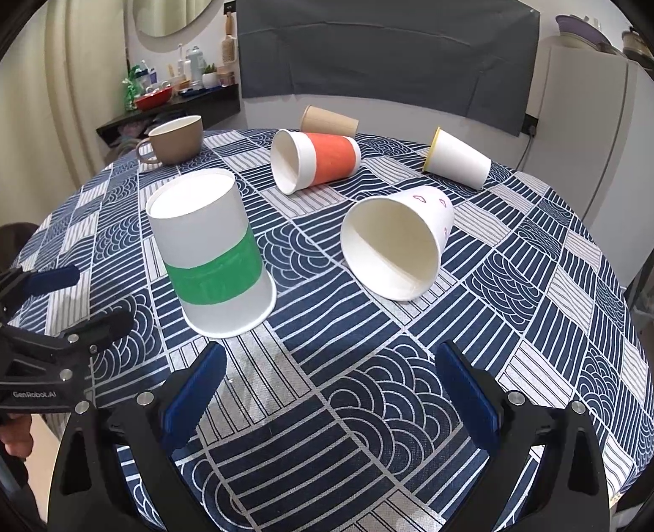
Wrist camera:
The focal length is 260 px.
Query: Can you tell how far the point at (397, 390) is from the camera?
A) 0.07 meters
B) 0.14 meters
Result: B)
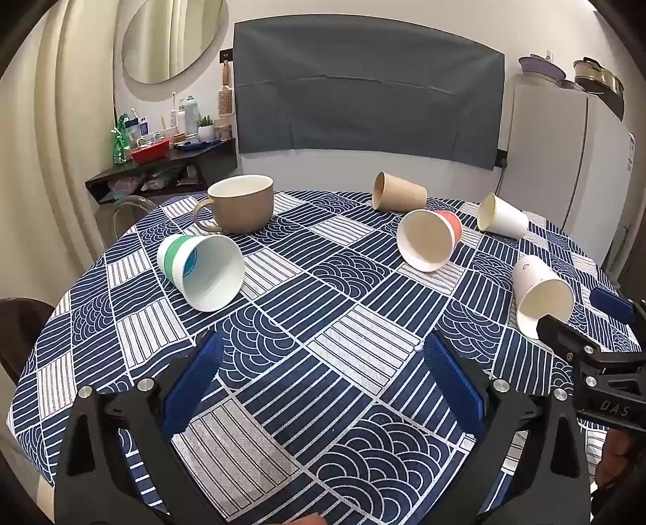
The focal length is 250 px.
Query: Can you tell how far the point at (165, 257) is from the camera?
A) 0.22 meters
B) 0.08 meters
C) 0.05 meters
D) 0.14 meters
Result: A)
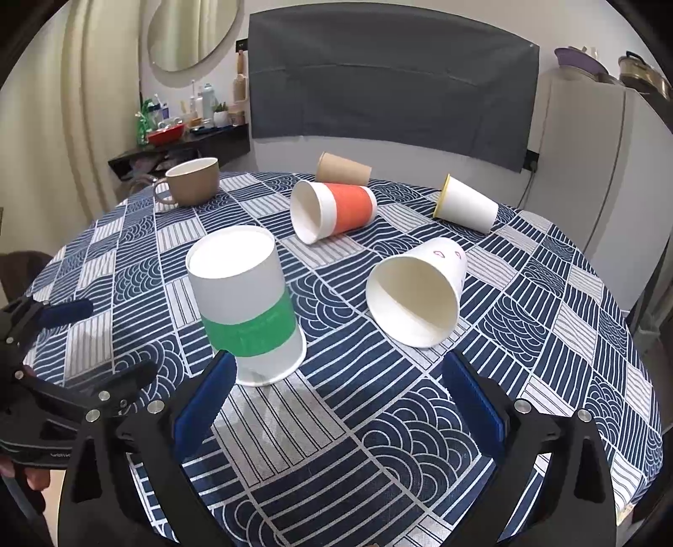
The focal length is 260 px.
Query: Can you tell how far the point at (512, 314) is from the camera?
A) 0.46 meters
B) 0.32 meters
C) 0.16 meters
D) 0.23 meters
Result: D)
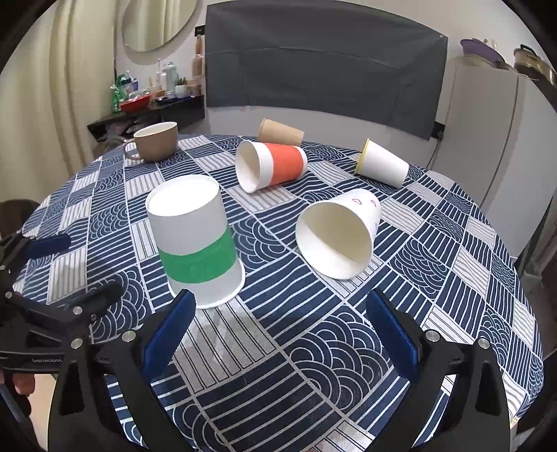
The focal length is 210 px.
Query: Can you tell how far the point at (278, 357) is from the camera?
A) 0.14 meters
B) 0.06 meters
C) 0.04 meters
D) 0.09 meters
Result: A)
